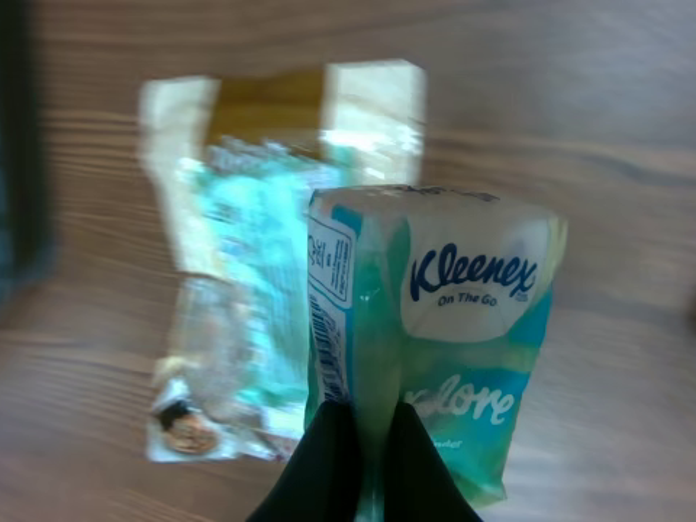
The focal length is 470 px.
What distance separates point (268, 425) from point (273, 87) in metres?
0.18

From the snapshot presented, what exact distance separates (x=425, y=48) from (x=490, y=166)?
0.211ft

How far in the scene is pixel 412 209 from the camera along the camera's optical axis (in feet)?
0.26

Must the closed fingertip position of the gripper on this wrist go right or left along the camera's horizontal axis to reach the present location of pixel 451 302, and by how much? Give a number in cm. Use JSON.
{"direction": "right", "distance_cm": 1.7}

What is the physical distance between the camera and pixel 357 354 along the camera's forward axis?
0.08 meters

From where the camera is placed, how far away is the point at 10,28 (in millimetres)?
272

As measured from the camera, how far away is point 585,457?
24.6cm

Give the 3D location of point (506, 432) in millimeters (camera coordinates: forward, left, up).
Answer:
(107, -37, -40)

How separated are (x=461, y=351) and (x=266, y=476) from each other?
274 mm

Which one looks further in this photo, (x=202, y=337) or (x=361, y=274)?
(x=202, y=337)

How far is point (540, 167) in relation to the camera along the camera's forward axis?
0.22 meters

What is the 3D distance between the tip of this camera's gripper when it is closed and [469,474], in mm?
33

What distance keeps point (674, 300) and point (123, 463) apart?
1.255 ft

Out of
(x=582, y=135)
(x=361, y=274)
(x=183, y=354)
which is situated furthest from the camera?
(x=183, y=354)

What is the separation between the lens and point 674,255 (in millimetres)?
210

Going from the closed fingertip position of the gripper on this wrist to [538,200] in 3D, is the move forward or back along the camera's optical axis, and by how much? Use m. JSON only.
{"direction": "forward", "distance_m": 0.129}

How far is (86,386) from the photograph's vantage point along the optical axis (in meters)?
0.36

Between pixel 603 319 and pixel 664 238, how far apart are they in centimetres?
4.7

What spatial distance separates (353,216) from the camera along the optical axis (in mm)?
75

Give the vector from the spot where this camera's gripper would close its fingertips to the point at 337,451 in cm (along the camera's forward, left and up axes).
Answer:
(-2.1, 0.4, 0.4)

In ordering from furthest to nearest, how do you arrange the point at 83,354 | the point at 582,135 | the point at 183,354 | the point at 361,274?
the point at 83,354
the point at 183,354
the point at 582,135
the point at 361,274

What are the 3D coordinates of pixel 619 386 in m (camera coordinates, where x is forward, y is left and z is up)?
(0.232, -0.137, -0.063)

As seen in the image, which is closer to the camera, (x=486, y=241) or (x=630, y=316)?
(x=486, y=241)

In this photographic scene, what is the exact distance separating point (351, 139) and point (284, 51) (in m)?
0.06

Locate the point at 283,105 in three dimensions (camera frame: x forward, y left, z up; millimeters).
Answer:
(242, 33, 80)

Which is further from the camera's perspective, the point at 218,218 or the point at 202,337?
the point at 202,337

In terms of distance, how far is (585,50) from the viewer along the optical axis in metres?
0.20
